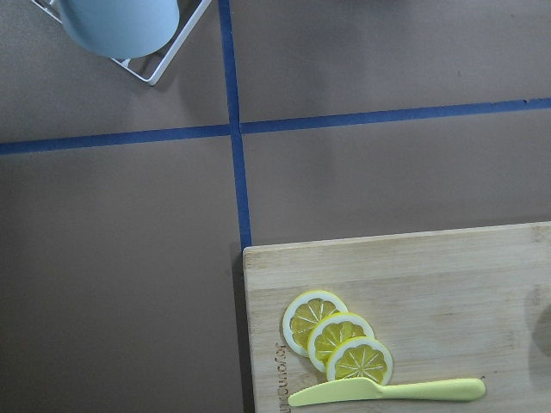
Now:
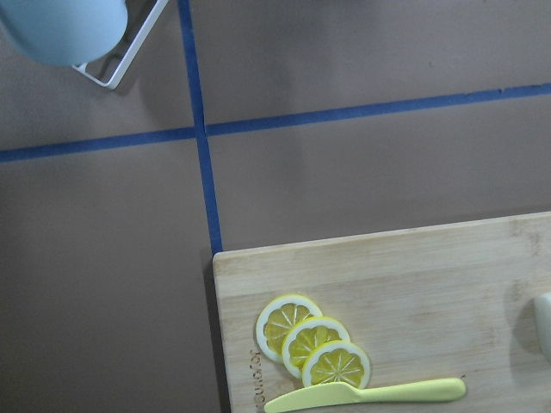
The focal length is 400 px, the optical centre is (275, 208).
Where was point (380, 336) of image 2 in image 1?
[403, 335]
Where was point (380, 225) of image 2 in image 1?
[406, 226]
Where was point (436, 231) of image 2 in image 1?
[461, 233]
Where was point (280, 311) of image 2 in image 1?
[307, 306]
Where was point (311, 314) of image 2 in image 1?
[337, 310]
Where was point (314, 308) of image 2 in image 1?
[340, 304]
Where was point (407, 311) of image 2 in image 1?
[430, 311]
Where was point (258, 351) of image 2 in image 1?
[284, 344]
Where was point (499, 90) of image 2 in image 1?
[525, 101]
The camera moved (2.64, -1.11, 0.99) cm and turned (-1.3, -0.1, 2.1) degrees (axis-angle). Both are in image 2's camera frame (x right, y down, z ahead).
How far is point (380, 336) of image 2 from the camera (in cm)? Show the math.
In image 1: (403, 335)
Lens distortion: small
Corrected for the turn = (403, 335) rotated by (1.3, 0.1, -2.1) degrees = (407, 320)
Shift in x = 407 - 380 = 27 px
Pixels from centre = 407 - 275 = 132 px
Depth = (focal length * move right - pixels from centre * move ahead) / shift = (400 * 2.64 - 132 * 0.99) / 27 = (1056 - 130.68) / 27 = 925.32 / 27 = 34.3 cm
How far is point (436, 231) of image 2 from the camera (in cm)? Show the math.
In image 1: (461, 233)
Lens distortion: small
Corrected for the turn = (461, 233) rotated by (1.3, 0.1, -2.1) degrees = (462, 217)
Shift in x = 462 - 436 = 26 px
Pixels from centre = 462 - 275 = 187 px
Depth = (focal length * move right - pixels from centre * move ahead) / shift = (400 * 2.64 - 187 * 0.99) / 26 = (1056 - 185.13) / 26 = 870.87 / 26 = 33.5 cm
